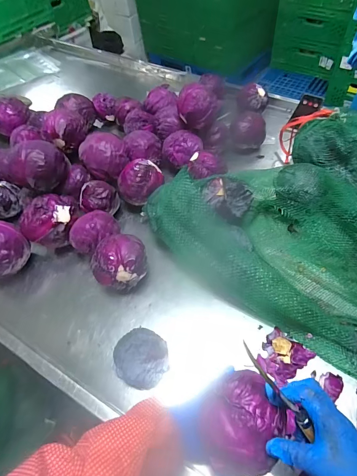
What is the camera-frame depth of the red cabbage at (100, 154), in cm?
79.6
